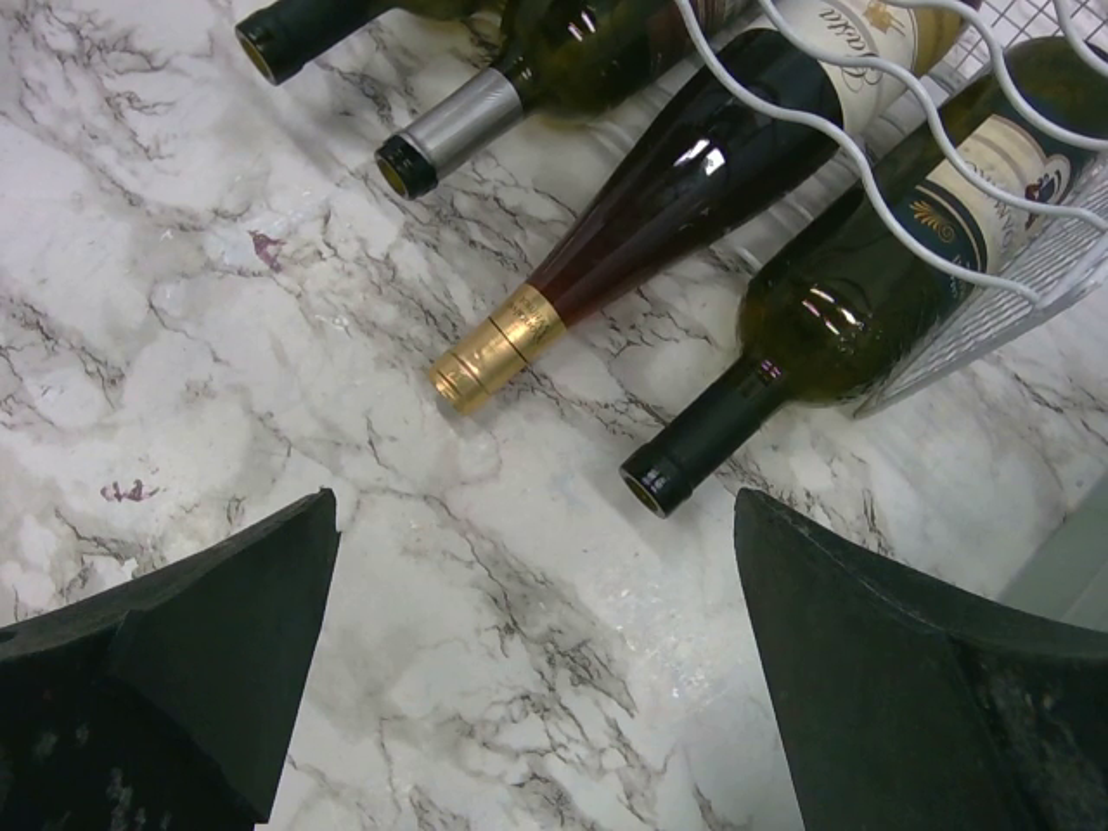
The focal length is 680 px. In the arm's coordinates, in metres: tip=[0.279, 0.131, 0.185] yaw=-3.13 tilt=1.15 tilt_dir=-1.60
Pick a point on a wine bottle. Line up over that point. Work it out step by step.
Wine bottle: pixel (843, 303)
Spot straight below the gripper: (520, 565)
Gap right in the image ≈ 0.132 m
Gap up in the image ≈ 0.100 m
Image right, in the arm's axes = (cos(yaw), sin(yaw)) = (cos(-3.13), sin(-3.13)) = (-1.000, -0.012)
Image up, in the arm's axes = (-sin(yaw), cos(yaw)) = (0.012, -1.000)
Move = gap right × image right + gap up × image up = 0.132 × (-1.000, -0.012) + 0.100 × (0.012, -1.000) = (-0.131, -0.102) m
Goal = tip + move = (0.279, 0.131) + (-0.131, -0.102) = (0.148, 0.029) m
Distance to move = √((-0.131)² + (-0.102)²) = 0.166 m
Already lined up (within 0.02 m)? 0.166 ≥ 0.02, so no
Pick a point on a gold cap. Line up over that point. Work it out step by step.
Gold cap: pixel (525, 324)
Spot straight below the gripper: (520, 565)
Gap right in the image ≈ 0.001 m
Gap up in the image ≈ 0.102 m
Image right, in the arm's axes = (cos(yaw), sin(yaw)) = (cos(-3.13), sin(-3.13)) = (-1.000, -0.012)
Image up, in the arm's axes = (-sin(yaw), cos(yaw)) = (0.012, -1.000)
Move = gap right × image right + gap up × image up = 0.001 × (-1.000, -0.012) + 0.102 × (0.012, -1.000) = (0.000, -0.102) m
Goal = tip + move = (0.279, 0.131) + (0.000, -0.102) = (0.279, 0.029) m
Distance to move = √(0.000² + (-0.102)²) = 0.102 m
Already lined up (within 0.02 m)? 0.102 ≥ 0.02, so no
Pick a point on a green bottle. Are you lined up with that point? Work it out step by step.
Green bottle: pixel (575, 56)
Spot straight below the gripper: (520, 565)
Gap right in the image ≈ 0.024 m
Gap up in the image ≈ 0.225 m
Image right, in the arm's axes = (cos(yaw), sin(yaw)) = (cos(-3.13), sin(-3.13)) = (-1.000, -0.012)
Image up, in the arm's axes = (-sin(yaw), cos(yaw)) = (0.012, -1.000)
Move = gap right × image right + gap up × image up = 0.024 × (-1.000, -0.012) + 0.225 × (0.012, -1.000) = (-0.021, -0.225) m
Goal = tip + move = (0.279, 0.131) + (-0.021, -0.225) = (0.258, -0.094) m
Distance to move = √((-0.021)² + (-0.225)²) = 0.226 m
Lined up (within 0.02 m)? 0.226 ≥ 0.02, so no
